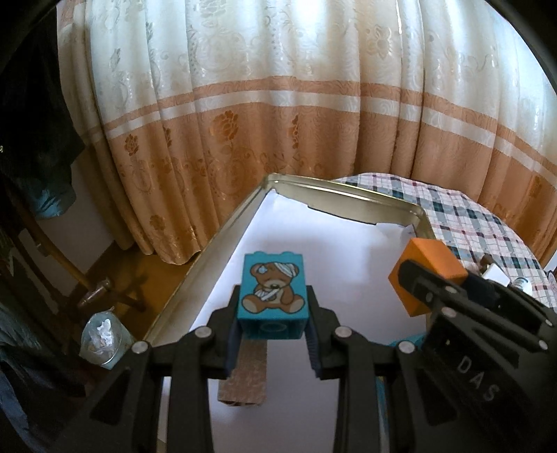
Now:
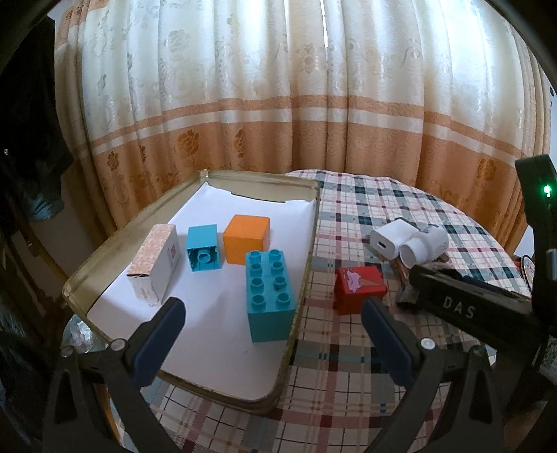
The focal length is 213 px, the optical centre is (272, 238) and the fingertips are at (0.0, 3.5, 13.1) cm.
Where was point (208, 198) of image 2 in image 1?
[278, 211]
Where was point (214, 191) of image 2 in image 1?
[284, 201]
